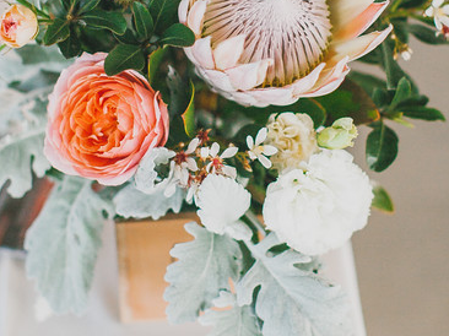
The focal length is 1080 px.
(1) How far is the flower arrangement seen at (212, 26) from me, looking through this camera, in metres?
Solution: approximately 0.693 m
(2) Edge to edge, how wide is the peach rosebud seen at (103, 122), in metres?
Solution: approximately 0.076 m
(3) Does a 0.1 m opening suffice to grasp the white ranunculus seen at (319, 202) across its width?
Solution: yep
